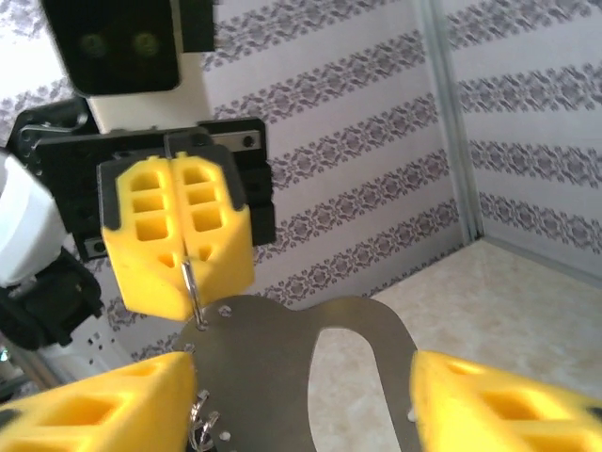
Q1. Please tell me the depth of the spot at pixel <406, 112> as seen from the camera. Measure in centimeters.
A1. 83.6 cm

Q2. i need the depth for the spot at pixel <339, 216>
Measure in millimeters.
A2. 862 mm

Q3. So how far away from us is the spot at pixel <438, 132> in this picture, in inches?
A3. 34.4 in

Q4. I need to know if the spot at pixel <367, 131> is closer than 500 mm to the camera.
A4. No

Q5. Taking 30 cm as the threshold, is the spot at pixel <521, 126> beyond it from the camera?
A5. Yes

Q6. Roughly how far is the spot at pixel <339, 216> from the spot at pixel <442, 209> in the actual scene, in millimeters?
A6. 285 mm

